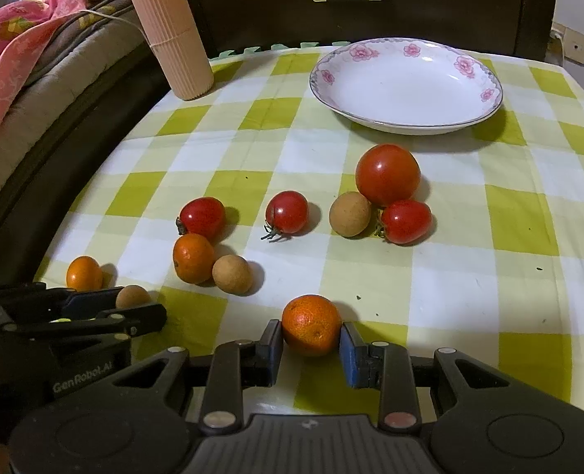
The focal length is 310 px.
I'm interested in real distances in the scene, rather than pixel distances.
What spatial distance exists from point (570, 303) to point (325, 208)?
0.19m

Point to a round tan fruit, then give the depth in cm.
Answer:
[350, 213], 18.9 cm

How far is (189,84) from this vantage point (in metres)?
0.34

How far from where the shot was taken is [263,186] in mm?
246

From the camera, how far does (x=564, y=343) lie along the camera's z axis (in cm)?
12.5

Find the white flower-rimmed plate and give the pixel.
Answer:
[406,124]

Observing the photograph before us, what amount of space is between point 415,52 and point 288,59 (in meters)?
0.17

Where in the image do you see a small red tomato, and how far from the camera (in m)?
[406, 221], 0.178 m

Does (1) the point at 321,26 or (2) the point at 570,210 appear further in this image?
(1) the point at 321,26

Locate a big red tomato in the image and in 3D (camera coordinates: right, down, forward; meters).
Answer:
(387,174), at (0.060, -0.040, 0.185)

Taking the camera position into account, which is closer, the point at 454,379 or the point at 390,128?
the point at 454,379

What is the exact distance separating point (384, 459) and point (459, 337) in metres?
0.14

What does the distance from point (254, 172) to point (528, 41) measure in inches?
15.79

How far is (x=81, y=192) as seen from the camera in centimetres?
30.3

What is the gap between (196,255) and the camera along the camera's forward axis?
18.7cm

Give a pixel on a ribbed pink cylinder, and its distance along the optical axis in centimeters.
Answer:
(171,33), 27.6 centimeters

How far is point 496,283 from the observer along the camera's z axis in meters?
0.16

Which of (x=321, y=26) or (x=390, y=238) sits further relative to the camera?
(x=321, y=26)

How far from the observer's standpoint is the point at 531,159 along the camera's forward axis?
204 mm

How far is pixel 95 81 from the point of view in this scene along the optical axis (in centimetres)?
31.2

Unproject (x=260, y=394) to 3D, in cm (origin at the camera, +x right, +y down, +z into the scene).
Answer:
(-1.9, 8.8, 15.7)

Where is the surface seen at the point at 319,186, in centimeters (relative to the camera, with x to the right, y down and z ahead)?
(2.1, -3.9, 23.4)
